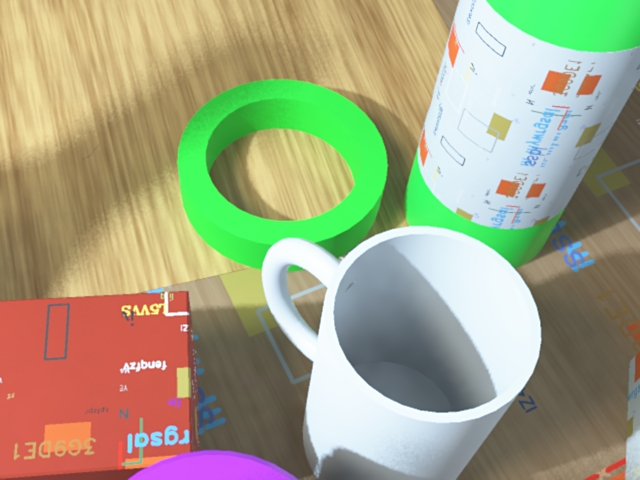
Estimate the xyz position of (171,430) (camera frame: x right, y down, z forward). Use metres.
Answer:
(-0.050, 0.064, 0.283)

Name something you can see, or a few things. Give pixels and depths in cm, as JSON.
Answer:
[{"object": "mug", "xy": [409, 347], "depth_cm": 36.1}]

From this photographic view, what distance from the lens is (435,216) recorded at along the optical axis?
393 mm

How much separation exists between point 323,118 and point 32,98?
157 millimetres

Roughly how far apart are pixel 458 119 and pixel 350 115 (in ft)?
0.32

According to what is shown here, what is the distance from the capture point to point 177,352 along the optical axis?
0.30 meters

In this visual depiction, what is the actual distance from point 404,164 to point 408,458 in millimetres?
199

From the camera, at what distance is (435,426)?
0.833 feet

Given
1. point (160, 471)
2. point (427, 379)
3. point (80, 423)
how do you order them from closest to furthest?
point (160, 471)
point (80, 423)
point (427, 379)

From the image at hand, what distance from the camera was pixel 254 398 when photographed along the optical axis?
36.7cm

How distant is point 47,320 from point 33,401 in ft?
0.10

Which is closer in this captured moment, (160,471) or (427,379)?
(160,471)

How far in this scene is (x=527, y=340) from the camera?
273 mm

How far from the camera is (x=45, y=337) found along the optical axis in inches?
11.70

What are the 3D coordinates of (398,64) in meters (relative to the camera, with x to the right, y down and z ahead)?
(0.045, -0.101, 0.482)

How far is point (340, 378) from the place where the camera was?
263 millimetres

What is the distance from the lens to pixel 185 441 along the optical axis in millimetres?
281

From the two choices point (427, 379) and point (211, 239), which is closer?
point (427, 379)
